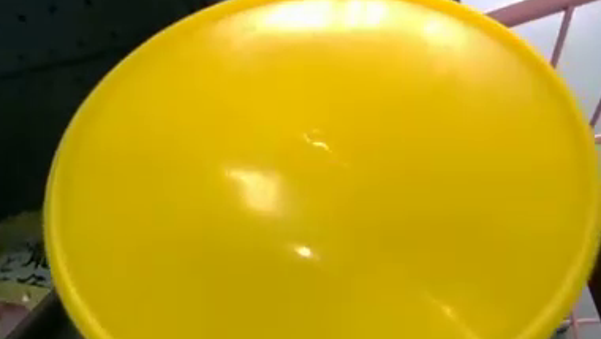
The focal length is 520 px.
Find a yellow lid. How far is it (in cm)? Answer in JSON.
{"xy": [323, 222], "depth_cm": 6.9}
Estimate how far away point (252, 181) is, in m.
0.072
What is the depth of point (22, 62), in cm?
33.8
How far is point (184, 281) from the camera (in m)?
0.064
